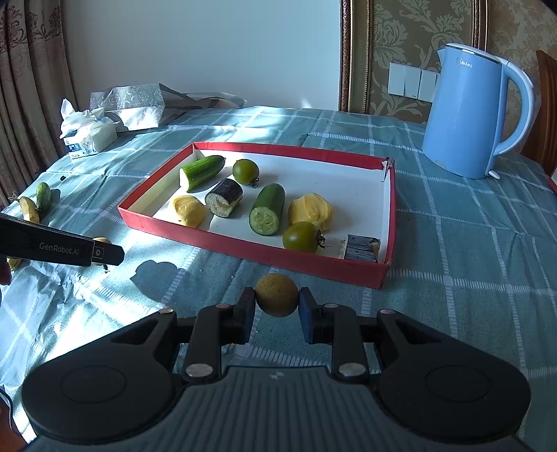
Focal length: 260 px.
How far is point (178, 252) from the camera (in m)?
0.270
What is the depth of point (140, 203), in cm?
32.1
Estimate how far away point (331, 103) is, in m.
0.677
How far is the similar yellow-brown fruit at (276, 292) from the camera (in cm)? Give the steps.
Actual size ≈ 2.4 cm
Edge pixels: (275, 317), (277, 273)
Apparent size = √((277 - 275)² + (317 - 273)²) = 44 px
Distance = focal length × actual size / apparent size = 260 × 2.4 / 44 = 14.2 cm
